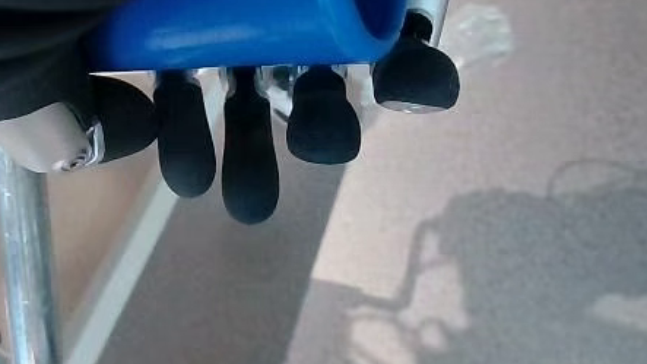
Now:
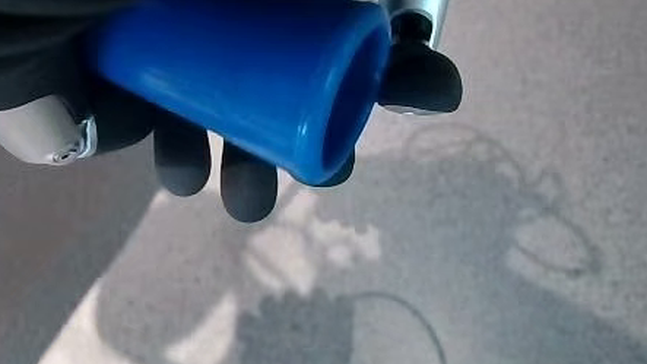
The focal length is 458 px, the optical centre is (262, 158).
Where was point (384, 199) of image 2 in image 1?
[513, 268]
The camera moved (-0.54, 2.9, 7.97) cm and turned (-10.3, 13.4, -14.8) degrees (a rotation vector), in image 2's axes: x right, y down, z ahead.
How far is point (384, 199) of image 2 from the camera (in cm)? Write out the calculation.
In image 1: (513, 268)
Lens distortion: small
Without the rotation = (513, 268) rotated by (10.3, -13.4, 14.8) degrees = (361, 219)
Parallax in x = 361 - 384 = -23 px
Pixels from centre = 361 - 262 = 99 px
Depth = (focal length × move right - pixels from centre × move ahead) / parallax = (458 × (-0.54) - 99 × 7.97) / (-23) = (-247.32 - 789.03) / (-23) = -1036.35 / (-23) = 45.1 cm
